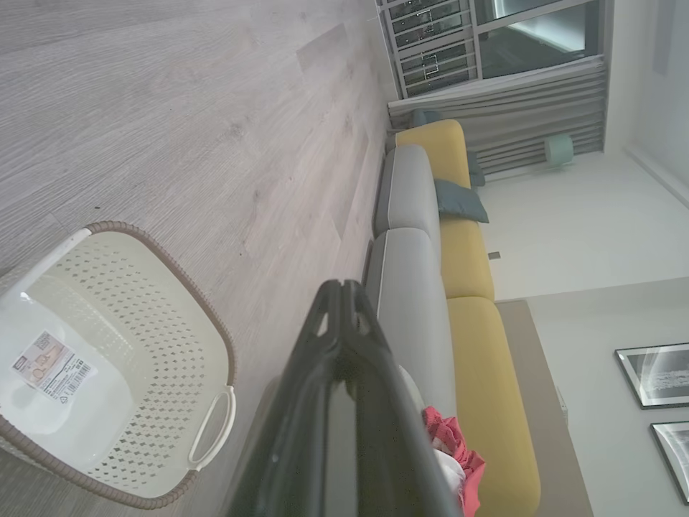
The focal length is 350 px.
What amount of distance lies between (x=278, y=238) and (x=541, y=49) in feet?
14.694

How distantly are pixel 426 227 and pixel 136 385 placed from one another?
70.97 inches

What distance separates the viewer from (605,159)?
12.973 ft

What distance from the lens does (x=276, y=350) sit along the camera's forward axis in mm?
935

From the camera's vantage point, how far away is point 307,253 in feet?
4.043

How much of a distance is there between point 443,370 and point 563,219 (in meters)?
2.769

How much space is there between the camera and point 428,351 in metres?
1.342

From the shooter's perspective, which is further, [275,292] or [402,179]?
[402,179]

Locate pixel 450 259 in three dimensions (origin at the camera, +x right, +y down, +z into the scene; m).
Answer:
(0.802, 0.006, 2.650)

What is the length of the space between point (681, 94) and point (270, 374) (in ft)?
14.803

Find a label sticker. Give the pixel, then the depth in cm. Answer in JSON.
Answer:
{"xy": [50, 366], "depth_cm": 42.8}

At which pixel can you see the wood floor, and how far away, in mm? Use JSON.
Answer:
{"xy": [145, 108], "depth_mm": 646}

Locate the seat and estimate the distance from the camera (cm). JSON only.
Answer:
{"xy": [407, 301], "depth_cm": 155.9}

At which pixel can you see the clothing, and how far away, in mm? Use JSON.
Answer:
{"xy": [450, 441], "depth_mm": 740}

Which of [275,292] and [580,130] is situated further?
[580,130]

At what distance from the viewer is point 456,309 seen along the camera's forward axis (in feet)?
7.475

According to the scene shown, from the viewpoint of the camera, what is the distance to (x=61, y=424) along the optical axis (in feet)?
1.397

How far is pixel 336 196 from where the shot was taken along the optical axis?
65.28 inches

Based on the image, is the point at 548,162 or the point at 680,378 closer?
the point at 680,378

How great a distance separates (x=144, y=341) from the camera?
20.85 inches

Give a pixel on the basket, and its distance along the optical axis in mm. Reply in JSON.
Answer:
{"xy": [141, 309], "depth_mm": 499}

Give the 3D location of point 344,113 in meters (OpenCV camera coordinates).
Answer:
(-0.006, -0.863, 2.048)
